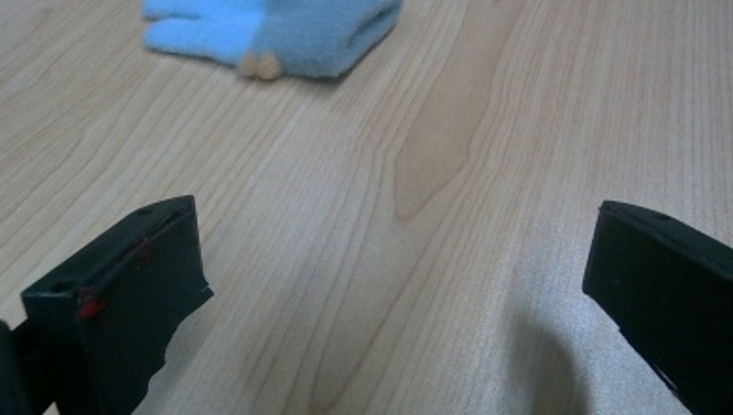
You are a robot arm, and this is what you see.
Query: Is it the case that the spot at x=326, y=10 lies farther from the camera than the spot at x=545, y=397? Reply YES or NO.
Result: YES
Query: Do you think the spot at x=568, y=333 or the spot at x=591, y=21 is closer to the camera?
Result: the spot at x=568, y=333
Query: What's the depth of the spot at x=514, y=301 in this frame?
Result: 11.1 centimetres
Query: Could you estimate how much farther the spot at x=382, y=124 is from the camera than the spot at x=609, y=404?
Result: 5.4 centimetres
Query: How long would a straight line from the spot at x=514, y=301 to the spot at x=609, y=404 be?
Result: 3.1 centimetres
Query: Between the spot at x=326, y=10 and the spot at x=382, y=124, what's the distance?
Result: 5.4 centimetres
